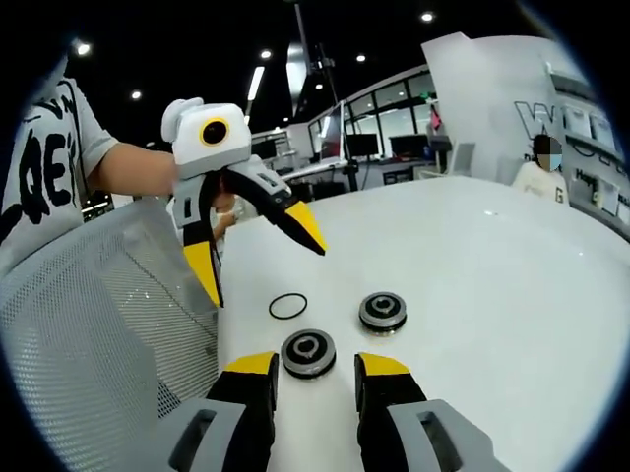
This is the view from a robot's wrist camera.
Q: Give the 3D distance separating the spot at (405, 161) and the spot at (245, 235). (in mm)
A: 2048 mm.
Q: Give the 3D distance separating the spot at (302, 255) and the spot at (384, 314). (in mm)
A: 187 mm.
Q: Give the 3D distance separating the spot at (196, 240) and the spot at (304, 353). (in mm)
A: 117 mm.
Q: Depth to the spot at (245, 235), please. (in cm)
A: 46.5 cm.
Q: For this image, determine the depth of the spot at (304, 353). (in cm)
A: 13.9 cm.
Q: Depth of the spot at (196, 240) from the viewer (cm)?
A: 14.0 cm.
